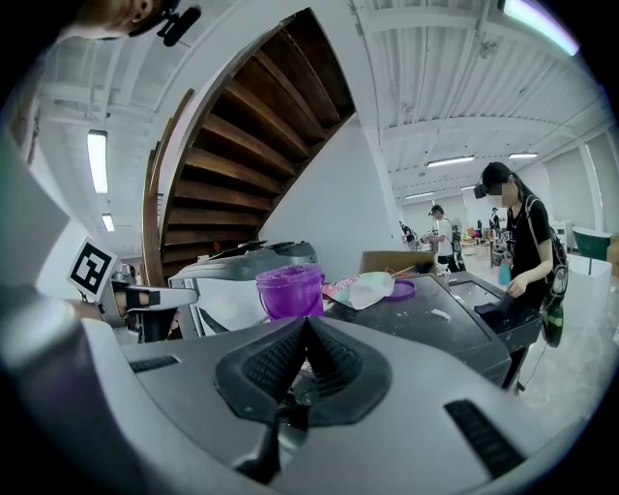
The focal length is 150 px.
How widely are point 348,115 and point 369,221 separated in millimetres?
1311

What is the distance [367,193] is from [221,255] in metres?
1.47

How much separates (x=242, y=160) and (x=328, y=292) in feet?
4.44

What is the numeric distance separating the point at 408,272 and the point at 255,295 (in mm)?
1038

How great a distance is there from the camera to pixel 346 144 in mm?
1474

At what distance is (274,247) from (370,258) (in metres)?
0.83

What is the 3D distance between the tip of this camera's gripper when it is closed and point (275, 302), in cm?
21.7

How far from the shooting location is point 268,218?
6.426 feet

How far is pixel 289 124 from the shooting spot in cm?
119.2

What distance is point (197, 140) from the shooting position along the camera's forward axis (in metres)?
0.76

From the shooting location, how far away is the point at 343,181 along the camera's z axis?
1.54 m

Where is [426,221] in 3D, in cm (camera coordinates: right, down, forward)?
(349.2, -69.4, 371.1)

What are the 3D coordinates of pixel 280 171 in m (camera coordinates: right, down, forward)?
(-0.352, -0.844, 1.557)

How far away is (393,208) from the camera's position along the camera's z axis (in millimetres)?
1753

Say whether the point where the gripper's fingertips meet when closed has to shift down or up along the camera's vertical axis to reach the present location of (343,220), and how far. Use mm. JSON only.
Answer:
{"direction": "up", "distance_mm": 320}

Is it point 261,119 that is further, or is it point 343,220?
point 343,220

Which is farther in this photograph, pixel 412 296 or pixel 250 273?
pixel 250 273

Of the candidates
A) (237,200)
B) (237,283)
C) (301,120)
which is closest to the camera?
(237,283)

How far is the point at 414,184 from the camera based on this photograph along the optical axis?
3548mm

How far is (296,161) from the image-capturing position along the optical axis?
5.507 ft

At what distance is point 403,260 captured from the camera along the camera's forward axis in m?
0.99

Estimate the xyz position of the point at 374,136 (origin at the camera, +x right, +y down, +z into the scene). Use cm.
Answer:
(90.8, -153.1, 168.7)

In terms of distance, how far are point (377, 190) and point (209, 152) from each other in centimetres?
163.3

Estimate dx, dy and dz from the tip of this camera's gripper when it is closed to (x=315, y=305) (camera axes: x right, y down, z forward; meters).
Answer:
(0.019, 0.088, 0.213)

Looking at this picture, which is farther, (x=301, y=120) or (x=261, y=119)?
(x=301, y=120)

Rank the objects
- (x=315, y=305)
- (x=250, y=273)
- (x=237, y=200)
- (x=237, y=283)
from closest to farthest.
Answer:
(x=315, y=305), (x=237, y=283), (x=250, y=273), (x=237, y=200)

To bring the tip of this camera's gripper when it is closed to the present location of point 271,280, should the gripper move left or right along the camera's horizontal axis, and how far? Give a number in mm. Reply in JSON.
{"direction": "left", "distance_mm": 76}
